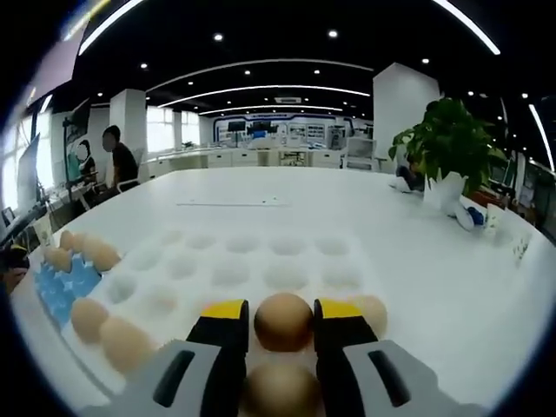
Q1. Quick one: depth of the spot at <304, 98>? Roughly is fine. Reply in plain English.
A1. Along the camera's viewing axis, the spot at <304, 98> is 503 centimetres out.

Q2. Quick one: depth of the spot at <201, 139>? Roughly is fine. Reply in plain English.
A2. Along the camera's viewing axis, the spot at <201, 139> is 560 centimetres out.

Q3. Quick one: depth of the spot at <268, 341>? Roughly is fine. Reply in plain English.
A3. Along the camera's viewing axis, the spot at <268, 341> is 8 centimetres out.

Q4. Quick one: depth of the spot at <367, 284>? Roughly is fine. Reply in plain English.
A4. Along the camera's viewing axis, the spot at <367, 284> is 15 centimetres out.

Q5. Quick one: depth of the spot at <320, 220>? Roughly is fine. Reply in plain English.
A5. Along the camera's viewing axis, the spot at <320, 220> is 34 centimetres out.

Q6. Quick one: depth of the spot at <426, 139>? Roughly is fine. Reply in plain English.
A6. Along the camera's viewing axis, the spot at <426, 139> is 33 centimetres out.

